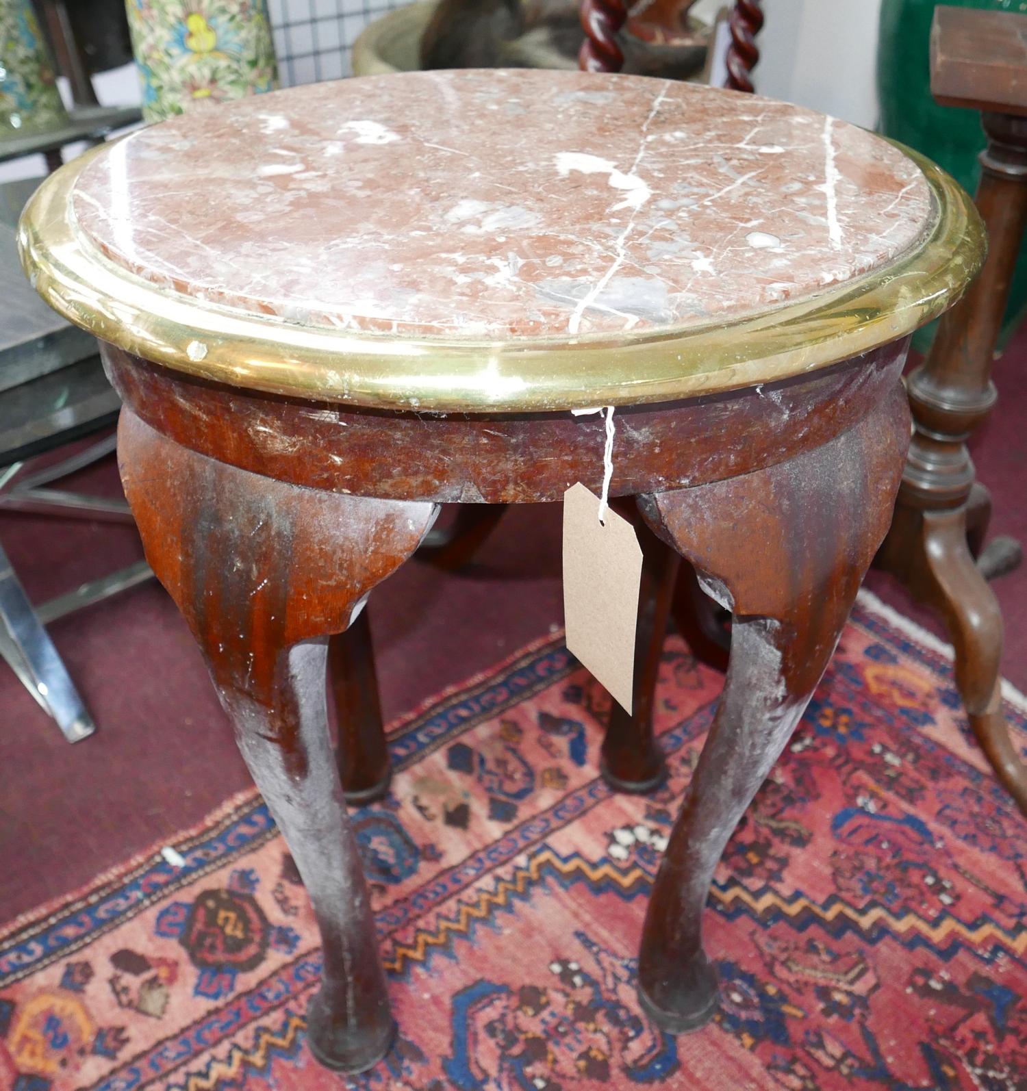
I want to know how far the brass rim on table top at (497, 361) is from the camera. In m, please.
The camera is 0.676 m from the brass rim on table top at (497, 361).
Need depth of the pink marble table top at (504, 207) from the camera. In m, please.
About 0.807 m from the camera.
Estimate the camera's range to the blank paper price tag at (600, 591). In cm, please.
Maybe 76.7 cm.
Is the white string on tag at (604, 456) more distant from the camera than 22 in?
Yes.
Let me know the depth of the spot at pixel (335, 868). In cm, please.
I'd say 91.7 cm.
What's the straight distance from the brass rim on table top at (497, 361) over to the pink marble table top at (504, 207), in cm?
Estimated: 16.3 cm.
